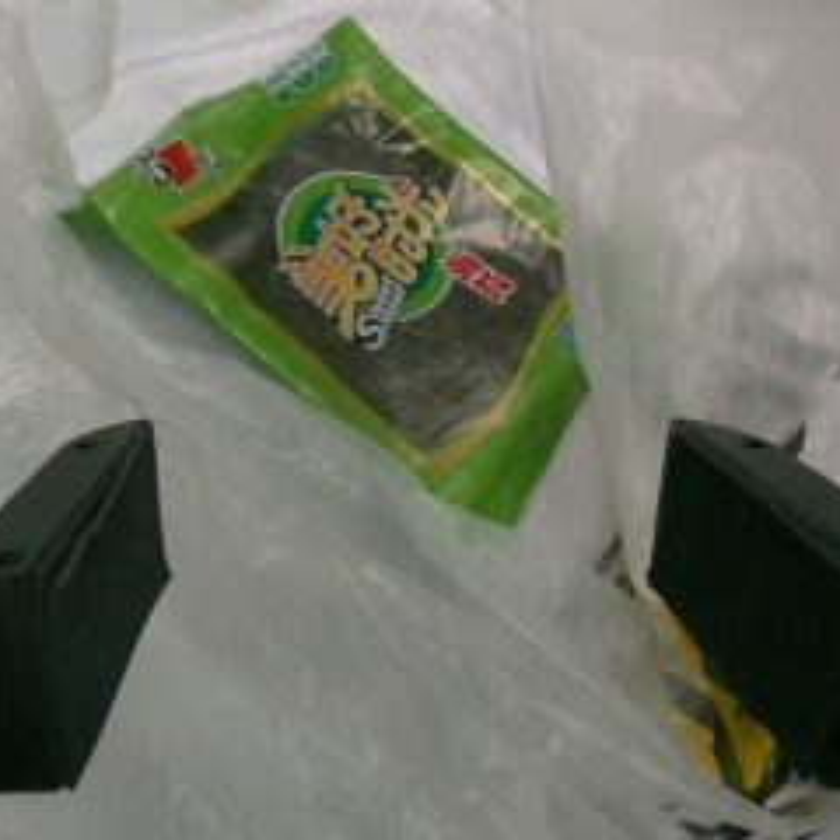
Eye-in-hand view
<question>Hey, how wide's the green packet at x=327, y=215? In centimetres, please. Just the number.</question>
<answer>13.5</answer>
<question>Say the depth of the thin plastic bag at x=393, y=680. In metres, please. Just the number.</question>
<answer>0.170</answer>
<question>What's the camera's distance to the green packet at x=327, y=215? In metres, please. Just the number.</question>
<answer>0.210</answer>
